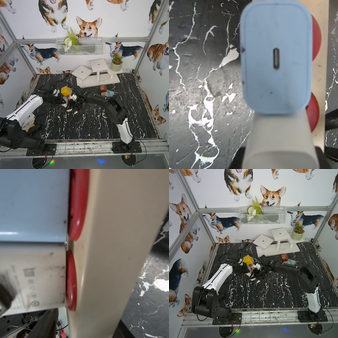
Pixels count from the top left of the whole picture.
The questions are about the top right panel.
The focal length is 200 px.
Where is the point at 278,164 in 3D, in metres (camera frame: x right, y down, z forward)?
(0.009, 0.023, 0.070)

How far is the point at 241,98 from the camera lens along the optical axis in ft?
0.766

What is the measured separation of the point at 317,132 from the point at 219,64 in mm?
117

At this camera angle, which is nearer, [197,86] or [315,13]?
[315,13]

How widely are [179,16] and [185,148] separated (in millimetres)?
126

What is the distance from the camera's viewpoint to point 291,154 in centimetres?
6.8

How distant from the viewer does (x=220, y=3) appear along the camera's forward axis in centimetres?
18.3

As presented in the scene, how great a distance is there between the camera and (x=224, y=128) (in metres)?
0.241

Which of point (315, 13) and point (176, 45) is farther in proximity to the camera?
point (176, 45)

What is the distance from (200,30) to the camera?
187mm

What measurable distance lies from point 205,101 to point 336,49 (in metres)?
0.171

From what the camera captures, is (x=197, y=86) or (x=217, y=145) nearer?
(x=197, y=86)

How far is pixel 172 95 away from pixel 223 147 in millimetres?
84

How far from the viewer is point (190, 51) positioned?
7.58 inches

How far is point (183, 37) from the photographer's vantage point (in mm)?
185

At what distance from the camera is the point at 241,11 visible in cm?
19.3

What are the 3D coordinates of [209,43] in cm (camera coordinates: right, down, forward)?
(-4.1, -3.8, 19.5)
